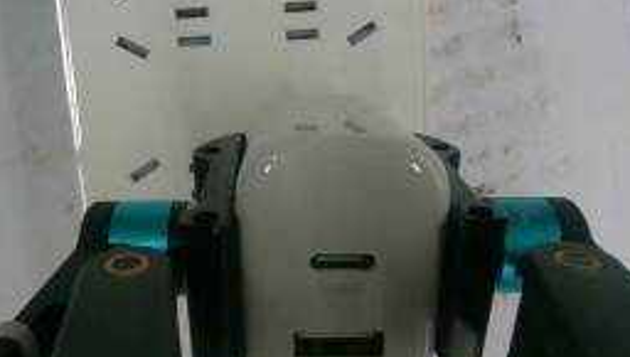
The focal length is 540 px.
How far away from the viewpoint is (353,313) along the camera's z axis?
0.286 ft

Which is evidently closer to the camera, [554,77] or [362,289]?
[362,289]

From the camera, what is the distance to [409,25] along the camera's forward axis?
0.431ft

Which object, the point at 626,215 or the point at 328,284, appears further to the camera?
the point at 626,215

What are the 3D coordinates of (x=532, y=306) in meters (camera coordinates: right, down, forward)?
(0.030, 0.018, 0.074)

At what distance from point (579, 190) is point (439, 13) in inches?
2.81

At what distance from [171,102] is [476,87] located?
92 mm

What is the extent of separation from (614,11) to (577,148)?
1.66 inches

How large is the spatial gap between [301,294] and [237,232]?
0.047 feet

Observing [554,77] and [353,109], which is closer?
[353,109]

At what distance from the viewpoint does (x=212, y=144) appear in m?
0.12

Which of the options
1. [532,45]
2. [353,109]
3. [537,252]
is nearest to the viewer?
[537,252]

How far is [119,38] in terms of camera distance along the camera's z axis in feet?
0.40

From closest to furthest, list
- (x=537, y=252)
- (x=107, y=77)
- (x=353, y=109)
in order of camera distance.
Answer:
(x=537, y=252) < (x=353, y=109) < (x=107, y=77)

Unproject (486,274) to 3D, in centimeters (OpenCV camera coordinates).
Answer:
(2.6, 1.5, 8.3)

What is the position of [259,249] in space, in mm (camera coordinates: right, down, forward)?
(-9, 11, 84)

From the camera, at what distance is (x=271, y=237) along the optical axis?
0.274 ft

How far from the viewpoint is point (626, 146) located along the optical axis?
0.574ft

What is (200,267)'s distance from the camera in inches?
3.13

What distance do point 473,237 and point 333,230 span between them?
0.069ft

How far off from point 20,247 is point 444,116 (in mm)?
132

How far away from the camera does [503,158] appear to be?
0.17 m

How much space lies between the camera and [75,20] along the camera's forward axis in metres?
0.12
